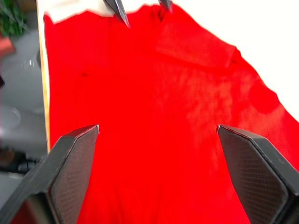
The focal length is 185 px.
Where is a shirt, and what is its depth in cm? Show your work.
Location: (163, 106)
Endpoints: (49, 114), (289, 114)
Size in pixels = 289 - 49 = 240 px
Physical size ≈ 29.0 cm
Depth = focal length × physical size / size in pixels = 185 × 29.0 / 240 = 22.4 cm
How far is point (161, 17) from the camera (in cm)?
33.0
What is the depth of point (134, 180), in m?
0.181
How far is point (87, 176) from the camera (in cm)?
8.3
